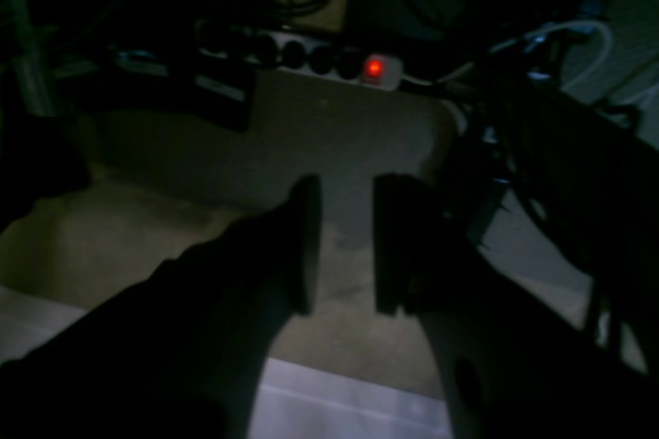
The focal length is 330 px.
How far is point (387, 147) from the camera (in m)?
0.582
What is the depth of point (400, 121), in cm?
55.5
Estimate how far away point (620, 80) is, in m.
0.482
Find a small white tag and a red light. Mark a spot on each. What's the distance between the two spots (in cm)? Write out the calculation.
Small white tag: pixel (207, 83), depth ≈ 54.1 cm
Red light: pixel (375, 66), depth ≈ 44.1 cm
Offset in the image plane ≈ 26.9 cm
Depth offset = 54.1 - 44.1 = 10.0 cm
Distance = sqrt(offset in the image plane^2 + depth offset^2) = sqrt(26.9^2 + 10.0^2) = 28.7 cm
